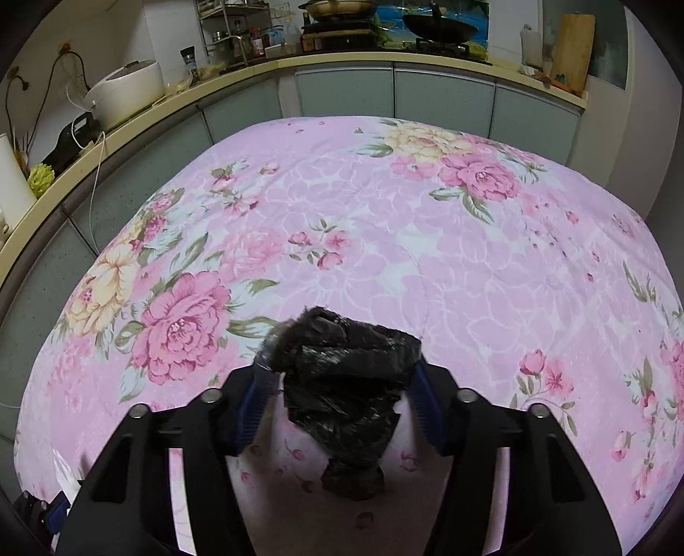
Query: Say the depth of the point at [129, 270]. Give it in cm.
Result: 17.6
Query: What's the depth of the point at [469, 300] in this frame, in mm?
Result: 134
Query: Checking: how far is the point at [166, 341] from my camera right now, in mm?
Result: 133
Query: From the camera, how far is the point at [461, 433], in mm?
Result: 62
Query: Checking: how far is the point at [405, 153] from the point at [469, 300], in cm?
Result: 16.8
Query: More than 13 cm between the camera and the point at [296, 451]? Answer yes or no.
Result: no
